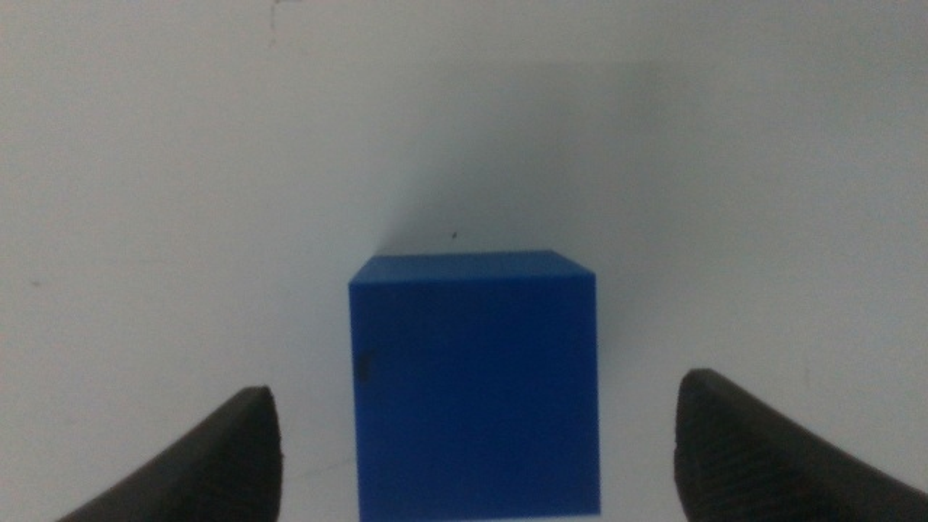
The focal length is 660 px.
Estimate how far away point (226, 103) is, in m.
0.172
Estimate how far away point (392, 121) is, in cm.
17.5
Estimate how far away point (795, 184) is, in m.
0.184
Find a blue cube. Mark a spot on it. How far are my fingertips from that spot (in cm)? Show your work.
Where the fingertips would meet: pixel (485, 432), depth ≈ 11.9 cm
Blue cube: pixel (474, 321), depth ≈ 13.5 cm
Ahead = object depth - fingertip depth = 13.5 - 11.9 = 1.6 cm
Right of the fingertips ≈ -0.2 cm
Down from the fingertips ≈ -1.9 cm
Straight-line distance = √(ahead² + right² + down²) = √(1.6² + (-0.2)² + (-1.9)²) = 2.5 cm
